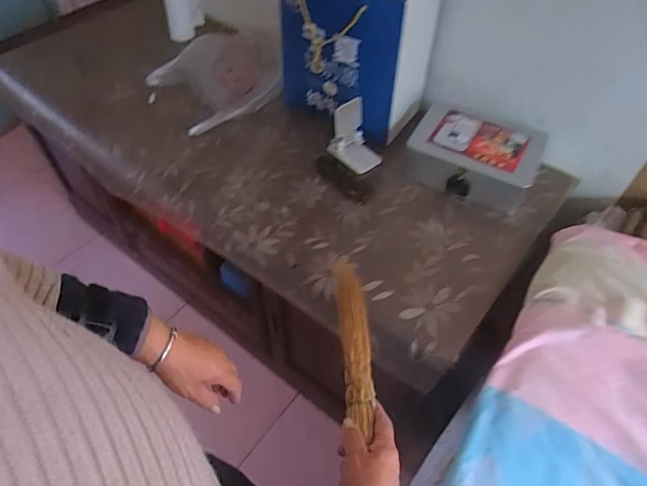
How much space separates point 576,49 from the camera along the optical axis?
0.857 m

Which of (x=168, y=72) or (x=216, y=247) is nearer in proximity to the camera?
(x=216, y=247)

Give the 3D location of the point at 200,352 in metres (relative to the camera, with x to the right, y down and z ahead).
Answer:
(-0.135, 0.121, 0.500)

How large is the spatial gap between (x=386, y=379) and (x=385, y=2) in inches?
29.65

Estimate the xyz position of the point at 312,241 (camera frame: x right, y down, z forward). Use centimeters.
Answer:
(-2.0, -0.2, 84.4)

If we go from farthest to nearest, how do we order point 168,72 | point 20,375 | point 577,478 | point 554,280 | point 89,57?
point 89,57
point 168,72
point 554,280
point 577,478
point 20,375

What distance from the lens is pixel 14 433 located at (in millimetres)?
178

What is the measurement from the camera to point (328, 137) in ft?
3.301

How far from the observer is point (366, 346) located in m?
0.615

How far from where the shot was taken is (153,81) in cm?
115.1

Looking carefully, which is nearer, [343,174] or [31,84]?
[343,174]

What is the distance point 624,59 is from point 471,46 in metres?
0.276

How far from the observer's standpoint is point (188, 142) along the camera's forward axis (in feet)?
3.411

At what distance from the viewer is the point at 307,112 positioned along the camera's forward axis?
1049 mm

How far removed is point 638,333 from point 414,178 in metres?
0.463

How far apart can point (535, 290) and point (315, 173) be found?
477 millimetres

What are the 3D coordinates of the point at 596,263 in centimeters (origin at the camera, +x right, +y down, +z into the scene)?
(44.0, 3.3, 73.5)

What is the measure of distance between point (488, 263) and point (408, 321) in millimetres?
187

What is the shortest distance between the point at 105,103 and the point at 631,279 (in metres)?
1.224

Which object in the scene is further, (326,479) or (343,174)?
(326,479)

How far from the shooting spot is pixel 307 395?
130.4 cm

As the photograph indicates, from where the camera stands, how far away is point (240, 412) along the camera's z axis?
1.332 metres

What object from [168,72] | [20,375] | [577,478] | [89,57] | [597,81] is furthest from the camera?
[89,57]
